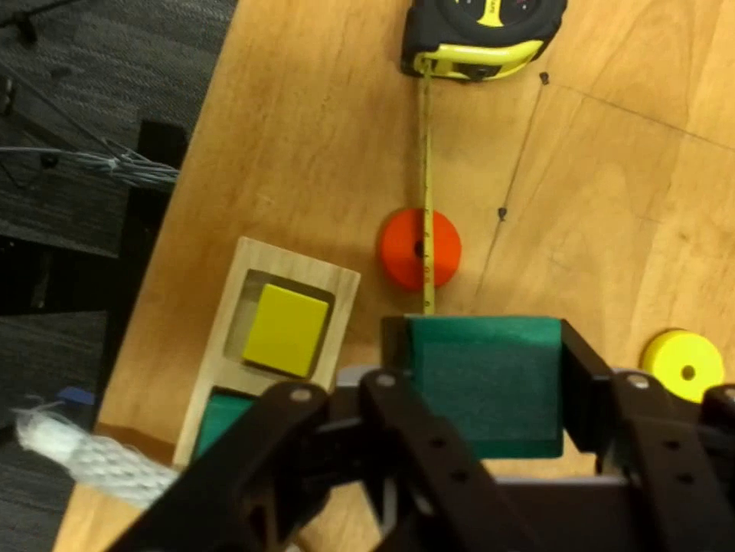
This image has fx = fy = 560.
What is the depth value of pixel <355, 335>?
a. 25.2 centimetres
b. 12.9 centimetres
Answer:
a
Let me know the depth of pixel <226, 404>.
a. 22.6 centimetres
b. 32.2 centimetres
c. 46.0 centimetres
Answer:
a
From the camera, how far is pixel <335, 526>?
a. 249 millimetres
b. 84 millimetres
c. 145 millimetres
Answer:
a
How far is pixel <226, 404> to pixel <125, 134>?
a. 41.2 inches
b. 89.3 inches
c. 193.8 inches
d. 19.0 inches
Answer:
a
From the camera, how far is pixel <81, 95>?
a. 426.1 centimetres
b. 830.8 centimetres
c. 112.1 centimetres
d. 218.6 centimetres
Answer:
c
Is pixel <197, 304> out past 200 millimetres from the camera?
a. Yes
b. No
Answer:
a
